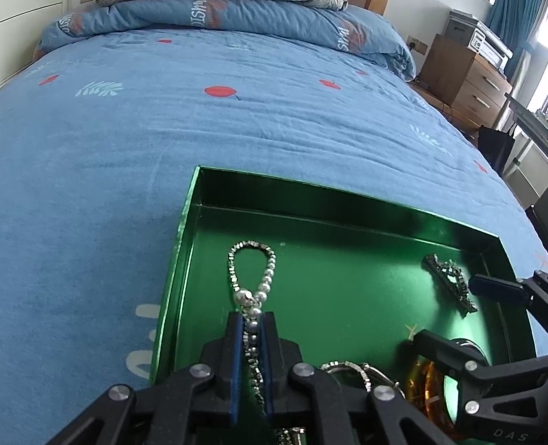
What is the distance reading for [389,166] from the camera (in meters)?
0.291

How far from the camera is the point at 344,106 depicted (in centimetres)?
38.5

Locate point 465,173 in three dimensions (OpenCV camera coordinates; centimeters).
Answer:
(35.0, -9.9, 38.2)

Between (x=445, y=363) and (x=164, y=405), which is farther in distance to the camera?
(x=445, y=363)

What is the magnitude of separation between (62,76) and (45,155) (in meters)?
0.330

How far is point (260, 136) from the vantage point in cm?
25.5

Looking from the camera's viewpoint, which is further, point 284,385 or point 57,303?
point 57,303

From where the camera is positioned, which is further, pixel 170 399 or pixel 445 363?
pixel 445 363

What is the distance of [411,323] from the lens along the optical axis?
6.01 inches

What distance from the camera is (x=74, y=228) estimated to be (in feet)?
0.461

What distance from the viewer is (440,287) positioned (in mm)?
180

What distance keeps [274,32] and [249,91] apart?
2.186 feet

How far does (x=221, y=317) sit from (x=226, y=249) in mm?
43

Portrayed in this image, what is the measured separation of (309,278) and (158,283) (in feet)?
0.291

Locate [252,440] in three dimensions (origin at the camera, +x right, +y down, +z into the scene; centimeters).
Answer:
(-0.8, 9.9, 9.0)

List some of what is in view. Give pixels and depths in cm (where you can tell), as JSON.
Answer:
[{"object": "silver bead necklace", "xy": [252, 260]}, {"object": "rolled duvet", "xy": [220, 7]}, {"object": "shiny green tray", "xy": [340, 205], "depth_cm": 17.8}, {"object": "amber bangle", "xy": [425, 393]}, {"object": "blue bedspread", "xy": [168, 110], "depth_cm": 25.9}, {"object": "silver watch", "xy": [449, 275], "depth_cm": 18.3}]

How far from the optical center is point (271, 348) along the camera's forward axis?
84mm

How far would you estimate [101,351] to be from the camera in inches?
3.90
